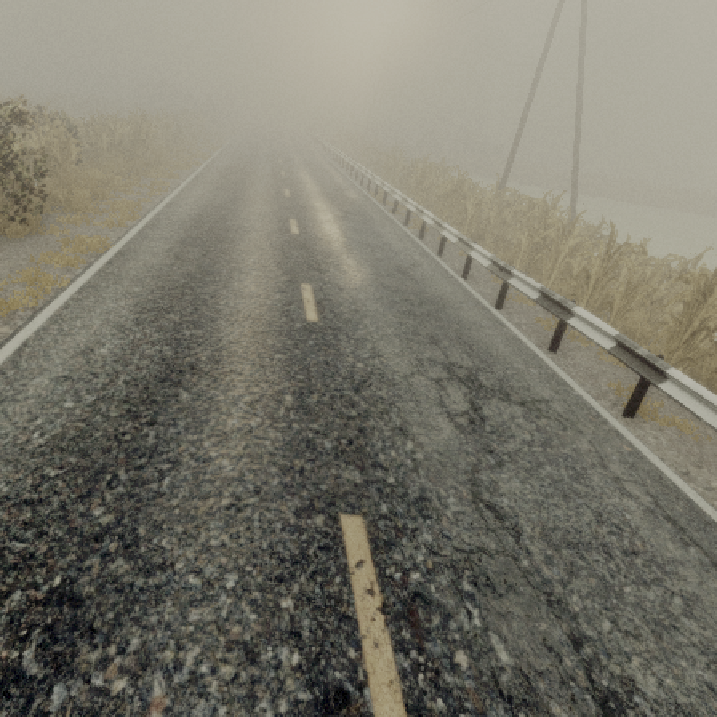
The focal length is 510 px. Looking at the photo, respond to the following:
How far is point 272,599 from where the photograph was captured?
3124 mm

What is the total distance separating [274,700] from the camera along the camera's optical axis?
2.57 metres

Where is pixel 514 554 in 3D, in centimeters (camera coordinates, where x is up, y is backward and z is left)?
(-150, -397, -116)

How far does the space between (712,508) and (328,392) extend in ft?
12.9

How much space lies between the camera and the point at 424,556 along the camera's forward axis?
374 cm

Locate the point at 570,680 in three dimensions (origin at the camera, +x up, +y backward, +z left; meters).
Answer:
(-1.91, -3.08, -1.24)

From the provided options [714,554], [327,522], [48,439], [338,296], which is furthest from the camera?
[338,296]

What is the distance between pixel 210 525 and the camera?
11.7 feet

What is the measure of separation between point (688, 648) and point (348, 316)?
5.71 meters

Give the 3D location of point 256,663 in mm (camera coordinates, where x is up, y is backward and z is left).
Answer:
(-1700, -2729, 571)

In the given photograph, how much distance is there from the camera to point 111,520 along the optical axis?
344cm

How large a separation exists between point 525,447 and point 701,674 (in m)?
2.42

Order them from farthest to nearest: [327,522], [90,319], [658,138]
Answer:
[658,138], [90,319], [327,522]

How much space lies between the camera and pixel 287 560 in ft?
11.2

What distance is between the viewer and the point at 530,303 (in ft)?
37.1

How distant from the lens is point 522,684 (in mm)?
2988

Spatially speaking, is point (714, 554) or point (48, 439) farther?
point (714, 554)

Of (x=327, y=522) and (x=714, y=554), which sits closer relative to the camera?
(x=327, y=522)

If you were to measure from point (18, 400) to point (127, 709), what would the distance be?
335 centimetres

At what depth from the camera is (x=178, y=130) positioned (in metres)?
30.1

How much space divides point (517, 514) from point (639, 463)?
2.16 meters

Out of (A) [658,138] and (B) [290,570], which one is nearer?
(B) [290,570]
